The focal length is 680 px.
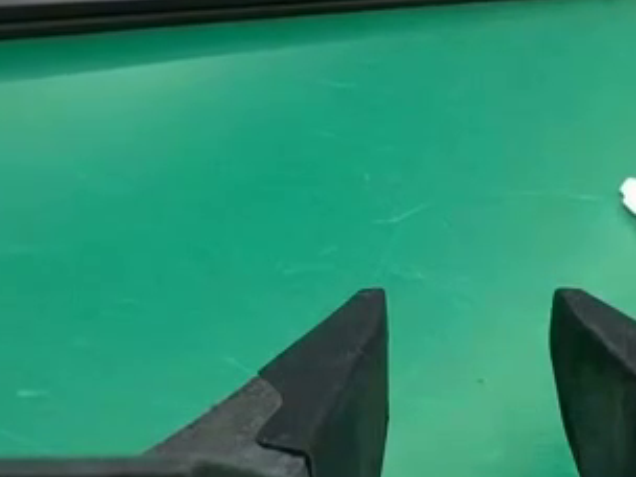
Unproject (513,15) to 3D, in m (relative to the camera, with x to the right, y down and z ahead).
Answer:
(0.150, -0.171, 0.497)

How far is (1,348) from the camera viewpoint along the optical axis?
212 mm

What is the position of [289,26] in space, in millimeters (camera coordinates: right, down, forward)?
(-15, -121, 385)

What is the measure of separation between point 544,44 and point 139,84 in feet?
0.99

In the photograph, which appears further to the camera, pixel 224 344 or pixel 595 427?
pixel 224 344

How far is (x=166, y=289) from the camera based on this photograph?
24.2cm

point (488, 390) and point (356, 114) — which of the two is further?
point (356, 114)

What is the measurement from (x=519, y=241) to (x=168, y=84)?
0.585 feet

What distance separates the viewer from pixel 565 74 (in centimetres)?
45.1

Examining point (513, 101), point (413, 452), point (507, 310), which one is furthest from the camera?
point (513, 101)

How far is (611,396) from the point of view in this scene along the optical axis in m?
0.08

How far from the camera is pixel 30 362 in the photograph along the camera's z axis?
0.21 m

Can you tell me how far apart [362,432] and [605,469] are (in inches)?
1.22

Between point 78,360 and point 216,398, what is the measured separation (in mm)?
42

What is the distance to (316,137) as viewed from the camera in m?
0.32

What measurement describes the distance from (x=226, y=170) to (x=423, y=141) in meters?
0.11

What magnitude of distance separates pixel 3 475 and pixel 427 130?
33.0 centimetres

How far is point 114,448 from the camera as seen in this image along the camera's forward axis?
0.20 m

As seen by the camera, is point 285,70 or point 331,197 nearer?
point 331,197

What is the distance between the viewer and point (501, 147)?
36.2 centimetres

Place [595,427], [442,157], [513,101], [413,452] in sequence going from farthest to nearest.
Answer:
[513,101]
[442,157]
[413,452]
[595,427]

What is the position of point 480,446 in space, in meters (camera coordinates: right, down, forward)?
(0.056, 0.072, 0.231)

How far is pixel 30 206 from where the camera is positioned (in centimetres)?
25.0
